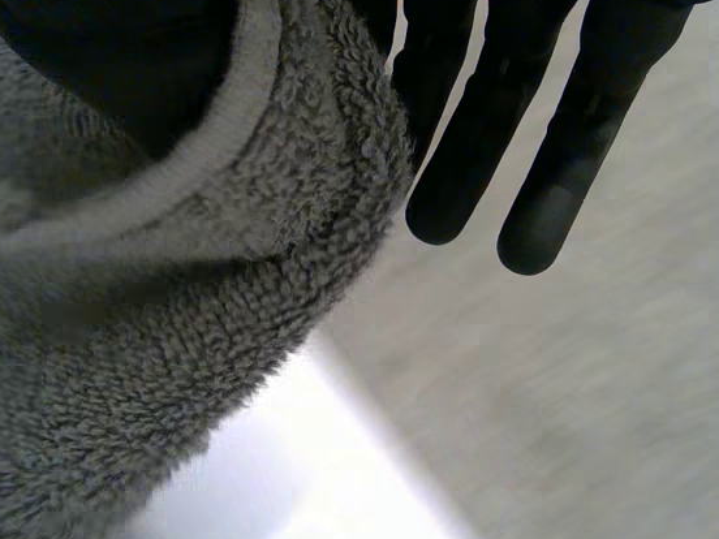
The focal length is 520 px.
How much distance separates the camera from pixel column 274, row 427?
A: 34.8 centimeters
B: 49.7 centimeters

B: 49.7 centimeters

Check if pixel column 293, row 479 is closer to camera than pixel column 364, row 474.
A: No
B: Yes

B: Yes

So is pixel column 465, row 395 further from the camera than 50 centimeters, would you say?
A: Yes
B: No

A: Yes

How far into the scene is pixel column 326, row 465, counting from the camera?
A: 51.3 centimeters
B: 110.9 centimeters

A: 51.3 centimeters

